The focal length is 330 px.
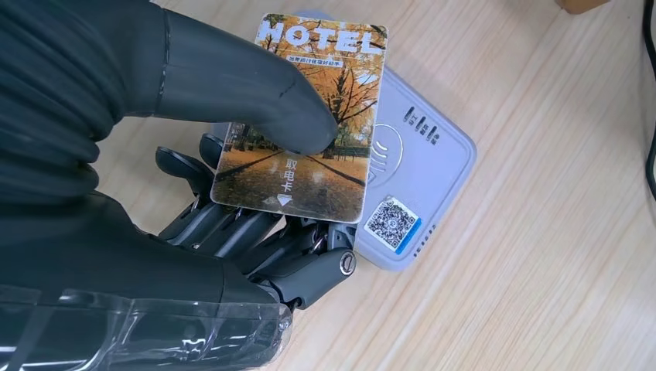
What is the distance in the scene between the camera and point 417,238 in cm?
19.3

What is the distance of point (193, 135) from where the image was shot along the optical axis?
0.20m

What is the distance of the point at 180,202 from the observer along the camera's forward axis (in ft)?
0.65

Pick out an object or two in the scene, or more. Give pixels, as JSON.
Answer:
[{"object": "card", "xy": [317, 184]}]
